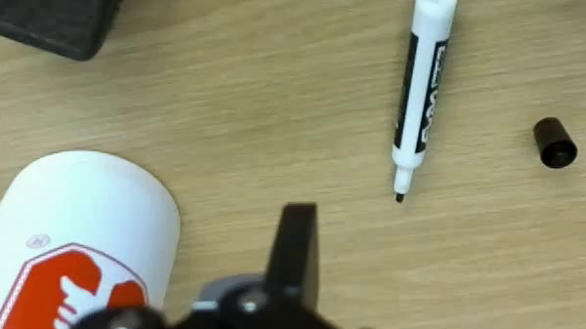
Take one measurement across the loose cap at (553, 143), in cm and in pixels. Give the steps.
True size ~ 2.9 cm
Opposite edges: (541, 119), (565, 167)
Apparent size = sqrt((565 - 541)**2 + (167 - 119)**2) = 54 px
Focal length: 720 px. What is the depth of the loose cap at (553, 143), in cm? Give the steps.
Distance = focal length * true size / apparent size = 720 * 2.9 / 54 = 38.7 cm
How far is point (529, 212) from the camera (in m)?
0.409
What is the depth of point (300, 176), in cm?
38.4
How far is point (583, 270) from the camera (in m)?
0.438
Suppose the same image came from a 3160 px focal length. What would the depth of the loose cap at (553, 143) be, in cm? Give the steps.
Distance = focal length * true size / apparent size = 3160 * 2.9 / 54 = 169.7 cm
